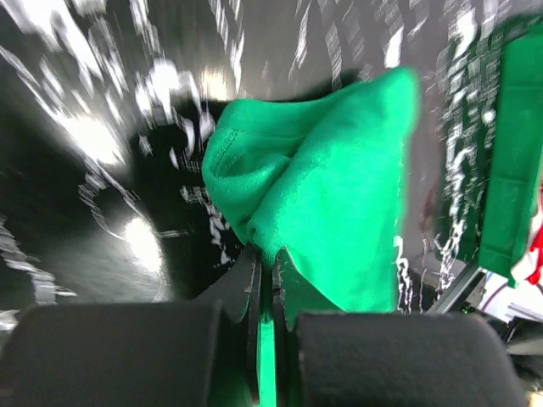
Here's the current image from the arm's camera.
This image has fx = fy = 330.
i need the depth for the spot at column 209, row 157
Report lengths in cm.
15.7cm.

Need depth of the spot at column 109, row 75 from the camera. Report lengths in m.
0.142m.

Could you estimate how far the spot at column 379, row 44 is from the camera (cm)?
24.8cm.

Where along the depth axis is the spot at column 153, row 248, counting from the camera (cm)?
17.7cm.

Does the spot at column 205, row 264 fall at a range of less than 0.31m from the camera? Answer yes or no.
Yes.

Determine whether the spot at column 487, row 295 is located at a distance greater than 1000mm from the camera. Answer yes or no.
No.

